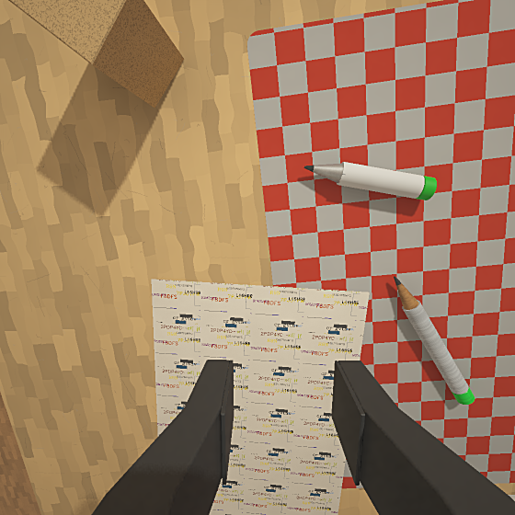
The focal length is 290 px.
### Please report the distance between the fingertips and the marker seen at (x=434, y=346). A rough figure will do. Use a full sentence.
Distance from the claw tips to the marker seen at (x=434, y=346) is estimated at 0.22 m.

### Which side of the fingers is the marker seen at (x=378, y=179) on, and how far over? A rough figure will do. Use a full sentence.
For the fingers to line up with the marker seen at (x=378, y=179), the hand should shift 0.09 m to the right.

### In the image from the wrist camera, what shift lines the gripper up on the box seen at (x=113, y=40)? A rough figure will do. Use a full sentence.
The lateral and vertical move bringing the gripper in line with the box is 0.09 m to the left and 0.16 m up.

